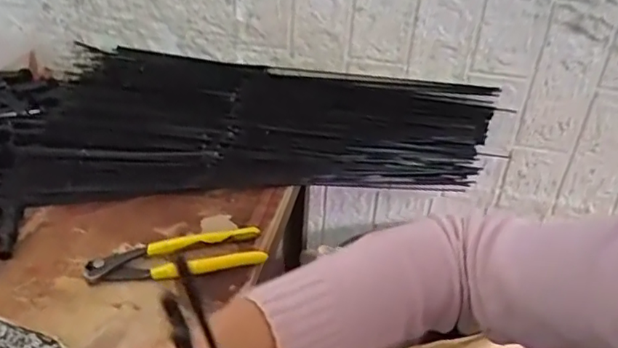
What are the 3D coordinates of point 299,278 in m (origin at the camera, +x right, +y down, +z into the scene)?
(-0.006, 0.064, 0.350)

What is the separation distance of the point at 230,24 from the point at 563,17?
401 millimetres

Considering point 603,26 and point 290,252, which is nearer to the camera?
point 603,26

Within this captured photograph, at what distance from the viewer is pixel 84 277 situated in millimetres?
516

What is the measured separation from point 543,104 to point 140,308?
54.0 cm

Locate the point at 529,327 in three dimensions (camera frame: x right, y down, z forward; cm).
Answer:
(14.7, 10.2, 38.1)

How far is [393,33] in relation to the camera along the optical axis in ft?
2.246

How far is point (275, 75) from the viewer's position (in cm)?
75.9

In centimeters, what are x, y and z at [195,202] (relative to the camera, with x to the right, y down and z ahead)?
(-12.2, 3.0, 61.5)

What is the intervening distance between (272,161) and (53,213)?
0.788 ft

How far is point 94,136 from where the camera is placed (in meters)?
0.670

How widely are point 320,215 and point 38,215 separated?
40.0 cm

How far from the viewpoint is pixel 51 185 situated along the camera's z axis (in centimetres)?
62.8

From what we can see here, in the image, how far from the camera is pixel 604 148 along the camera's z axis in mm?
740

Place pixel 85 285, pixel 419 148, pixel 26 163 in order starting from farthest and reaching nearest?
pixel 419 148, pixel 26 163, pixel 85 285

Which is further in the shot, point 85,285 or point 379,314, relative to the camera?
point 85,285

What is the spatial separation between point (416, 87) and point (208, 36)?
10.95 inches

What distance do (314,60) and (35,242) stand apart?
0.386 m

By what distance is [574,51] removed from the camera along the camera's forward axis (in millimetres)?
687

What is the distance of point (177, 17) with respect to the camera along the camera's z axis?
2.419 feet

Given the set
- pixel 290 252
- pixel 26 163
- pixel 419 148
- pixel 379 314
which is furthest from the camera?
pixel 290 252

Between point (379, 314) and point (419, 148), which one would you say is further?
point (419, 148)

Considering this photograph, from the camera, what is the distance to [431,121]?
715mm
